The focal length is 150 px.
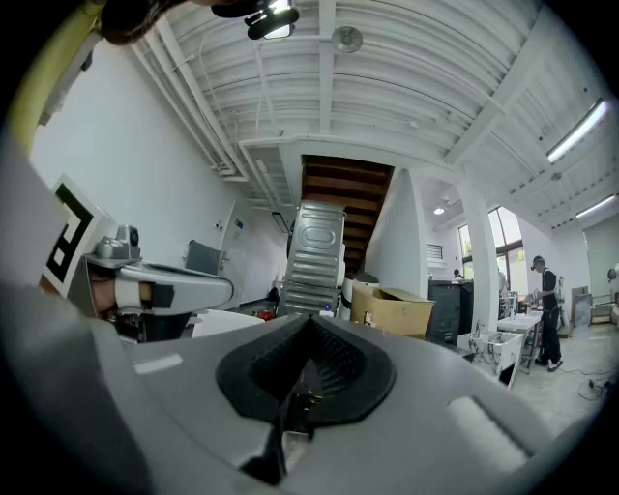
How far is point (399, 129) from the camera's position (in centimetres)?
125.2

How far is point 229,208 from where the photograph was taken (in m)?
2.433

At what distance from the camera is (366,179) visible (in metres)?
1.928

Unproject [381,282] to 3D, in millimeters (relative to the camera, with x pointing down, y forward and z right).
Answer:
(578, 2033, 1057)

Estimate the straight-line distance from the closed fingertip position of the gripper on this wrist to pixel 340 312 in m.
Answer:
1.912

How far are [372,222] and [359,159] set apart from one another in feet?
3.588

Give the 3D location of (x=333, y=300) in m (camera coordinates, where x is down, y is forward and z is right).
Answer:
(0.491, 1.228, 0.194)

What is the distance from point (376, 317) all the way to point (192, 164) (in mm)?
2595

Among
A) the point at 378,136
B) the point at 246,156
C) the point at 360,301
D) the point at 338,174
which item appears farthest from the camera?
the point at 338,174

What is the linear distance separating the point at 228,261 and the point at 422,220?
10.173 feet

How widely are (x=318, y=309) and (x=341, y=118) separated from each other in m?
1.995

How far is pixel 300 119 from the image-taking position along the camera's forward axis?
1401mm

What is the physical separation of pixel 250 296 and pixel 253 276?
1.710ft

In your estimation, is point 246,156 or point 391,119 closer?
point 391,119

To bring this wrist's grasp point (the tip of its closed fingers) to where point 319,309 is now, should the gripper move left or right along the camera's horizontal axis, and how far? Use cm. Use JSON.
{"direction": "right", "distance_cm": 8.1}

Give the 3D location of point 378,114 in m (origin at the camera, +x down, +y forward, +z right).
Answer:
(-1.380, 1.160, 0.716)

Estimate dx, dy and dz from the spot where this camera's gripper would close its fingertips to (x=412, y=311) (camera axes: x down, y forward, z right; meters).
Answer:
(0.452, 0.800, 0.764)

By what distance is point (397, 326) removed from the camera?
90.8cm

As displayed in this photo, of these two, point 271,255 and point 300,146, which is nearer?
point 300,146

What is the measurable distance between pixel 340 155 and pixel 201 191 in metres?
1.933

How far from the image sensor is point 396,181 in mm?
1865

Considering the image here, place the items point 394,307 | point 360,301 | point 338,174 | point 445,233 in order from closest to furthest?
point 394,307 → point 360,301 → point 338,174 → point 445,233

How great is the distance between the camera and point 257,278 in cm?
391.3

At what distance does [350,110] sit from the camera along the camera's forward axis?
3.919 feet

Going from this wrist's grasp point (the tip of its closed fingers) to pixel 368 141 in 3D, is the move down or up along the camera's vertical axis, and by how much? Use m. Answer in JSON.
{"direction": "up", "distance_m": 1.179}

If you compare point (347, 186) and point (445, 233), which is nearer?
point (347, 186)

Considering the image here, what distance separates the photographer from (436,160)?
1300 millimetres
